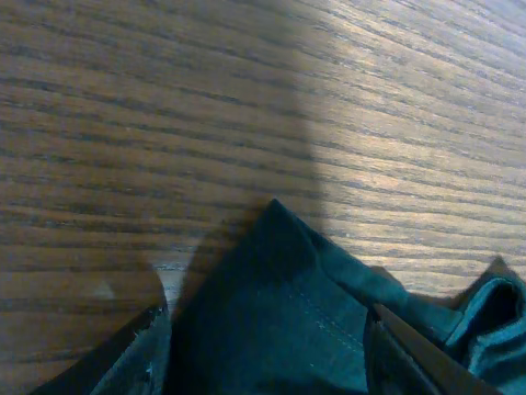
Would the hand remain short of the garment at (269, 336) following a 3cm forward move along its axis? No.
